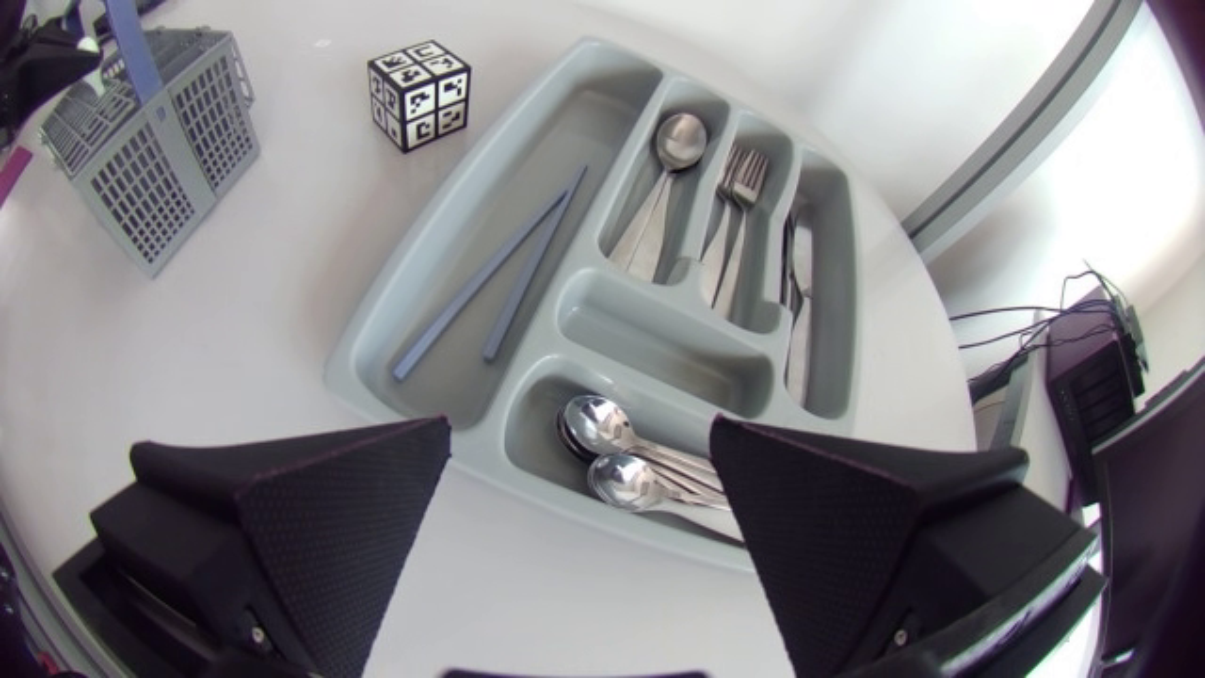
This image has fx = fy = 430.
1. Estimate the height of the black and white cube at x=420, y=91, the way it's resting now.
roughly 6.1cm
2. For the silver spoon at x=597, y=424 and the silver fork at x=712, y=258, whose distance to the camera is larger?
the silver fork
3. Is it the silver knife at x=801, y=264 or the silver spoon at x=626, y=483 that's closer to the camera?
the silver spoon
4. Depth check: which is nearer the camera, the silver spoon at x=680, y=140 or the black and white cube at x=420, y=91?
the black and white cube
